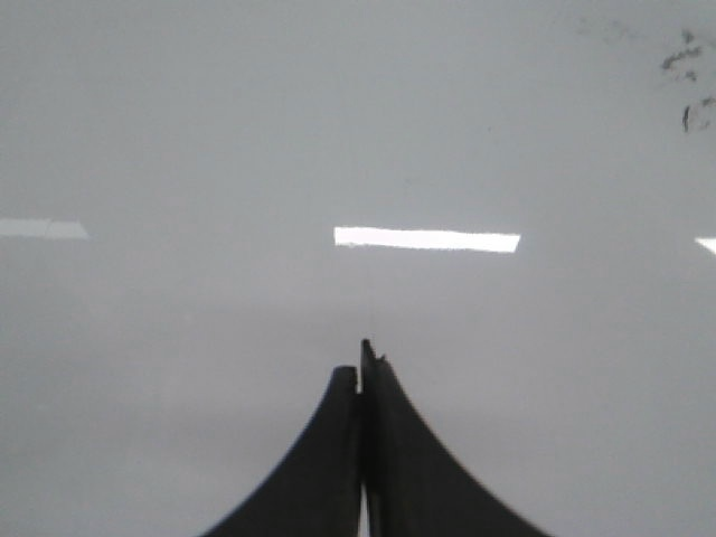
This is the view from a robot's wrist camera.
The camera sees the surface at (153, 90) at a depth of 13.0 in.
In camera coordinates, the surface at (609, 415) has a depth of 11.7 in.
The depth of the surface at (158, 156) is 12.9 in.
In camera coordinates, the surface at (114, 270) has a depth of 12.8 in.
